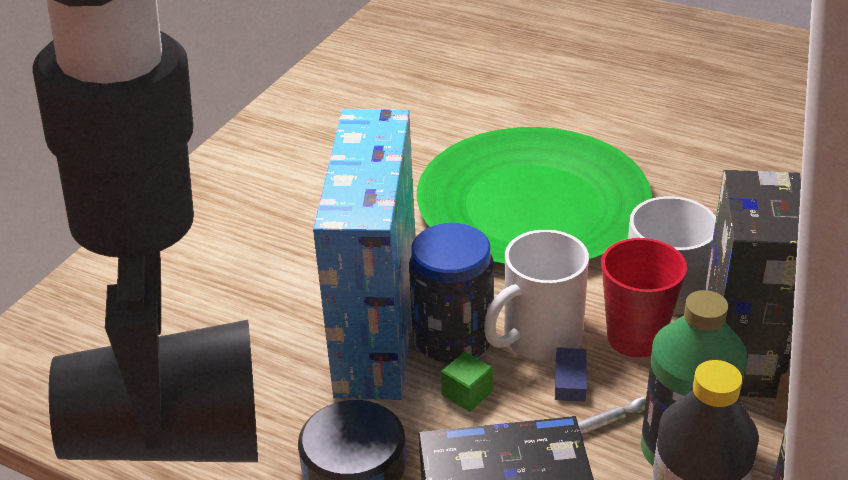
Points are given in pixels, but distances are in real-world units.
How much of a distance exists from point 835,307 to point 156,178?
1.099 feet

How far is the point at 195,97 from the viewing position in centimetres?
296.9

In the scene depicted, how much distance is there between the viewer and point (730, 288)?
903 mm

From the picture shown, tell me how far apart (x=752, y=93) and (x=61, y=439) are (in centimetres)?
97.6

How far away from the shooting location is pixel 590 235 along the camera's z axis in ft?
3.742

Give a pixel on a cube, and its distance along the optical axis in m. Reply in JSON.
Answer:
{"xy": [467, 381], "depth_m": 0.957}

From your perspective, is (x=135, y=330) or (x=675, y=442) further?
(x=675, y=442)

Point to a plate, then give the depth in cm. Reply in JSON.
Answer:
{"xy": [534, 187], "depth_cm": 121.3}

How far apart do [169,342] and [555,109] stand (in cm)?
78.9

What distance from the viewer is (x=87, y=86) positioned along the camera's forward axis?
48.9 cm

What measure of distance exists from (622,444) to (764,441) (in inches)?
4.53

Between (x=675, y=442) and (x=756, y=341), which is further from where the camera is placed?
(x=756, y=341)

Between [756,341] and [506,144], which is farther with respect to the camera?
[506,144]

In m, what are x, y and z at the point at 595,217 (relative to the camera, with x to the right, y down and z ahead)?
(0.174, -0.023, 1.169)

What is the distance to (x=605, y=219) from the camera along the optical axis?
116.1cm

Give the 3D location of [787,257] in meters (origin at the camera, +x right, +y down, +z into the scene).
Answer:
(0.277, 0.013, 0.878)

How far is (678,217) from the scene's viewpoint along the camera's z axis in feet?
3.543

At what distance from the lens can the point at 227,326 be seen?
0.646m

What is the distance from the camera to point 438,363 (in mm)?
1019
